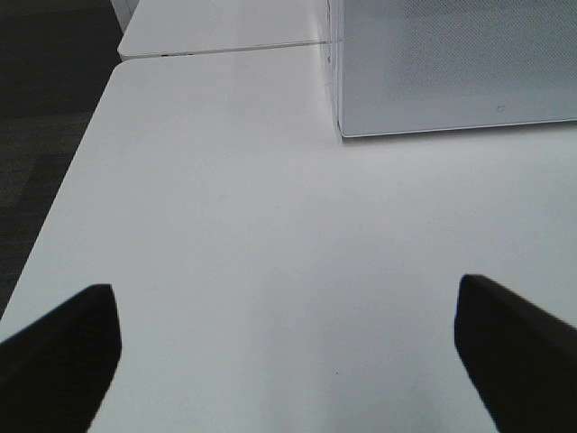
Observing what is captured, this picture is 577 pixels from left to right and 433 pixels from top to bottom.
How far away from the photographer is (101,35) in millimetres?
2257

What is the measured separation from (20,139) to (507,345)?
2.001 meters

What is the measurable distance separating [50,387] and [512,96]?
20.35 inches

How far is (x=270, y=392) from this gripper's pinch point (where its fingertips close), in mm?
262

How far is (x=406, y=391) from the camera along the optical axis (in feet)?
1.129

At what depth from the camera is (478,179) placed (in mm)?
482

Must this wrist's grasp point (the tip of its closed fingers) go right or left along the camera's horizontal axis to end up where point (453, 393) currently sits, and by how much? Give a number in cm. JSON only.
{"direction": "right", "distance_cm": 12.6}

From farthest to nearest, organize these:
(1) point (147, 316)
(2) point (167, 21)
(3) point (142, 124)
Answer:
(2) point (167, 21), (3) point (142, 124), (1) point (147, 316)

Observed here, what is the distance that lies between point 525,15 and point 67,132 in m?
1.718

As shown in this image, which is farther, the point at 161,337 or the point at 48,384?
the point at 161,337

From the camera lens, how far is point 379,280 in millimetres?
411

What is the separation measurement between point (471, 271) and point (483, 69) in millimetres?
211

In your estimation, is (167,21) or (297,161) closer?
(297,161)

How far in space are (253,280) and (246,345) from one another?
2.46 inches

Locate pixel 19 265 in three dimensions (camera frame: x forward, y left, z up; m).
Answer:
(1.347, 0.802, -0.206)

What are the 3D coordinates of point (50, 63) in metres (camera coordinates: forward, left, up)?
(2.123, 1.114, 0.631)

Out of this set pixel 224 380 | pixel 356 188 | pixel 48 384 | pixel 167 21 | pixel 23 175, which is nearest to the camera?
pixel 48 384

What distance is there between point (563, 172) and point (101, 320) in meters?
0.504

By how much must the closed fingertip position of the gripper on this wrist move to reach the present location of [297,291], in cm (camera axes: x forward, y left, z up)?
(28.9, -1.0, -5.6)

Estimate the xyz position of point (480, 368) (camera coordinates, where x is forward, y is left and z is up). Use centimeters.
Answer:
(10.9, -4.7, -4.2)

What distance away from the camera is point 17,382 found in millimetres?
78

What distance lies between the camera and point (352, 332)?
14.95 inches

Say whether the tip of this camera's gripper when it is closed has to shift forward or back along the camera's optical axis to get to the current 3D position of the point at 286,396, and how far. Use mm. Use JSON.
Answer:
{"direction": "forward", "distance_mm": 229}

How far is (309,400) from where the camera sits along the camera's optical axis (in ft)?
1.136

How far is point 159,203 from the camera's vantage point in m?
0.501

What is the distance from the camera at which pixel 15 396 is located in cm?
7.7
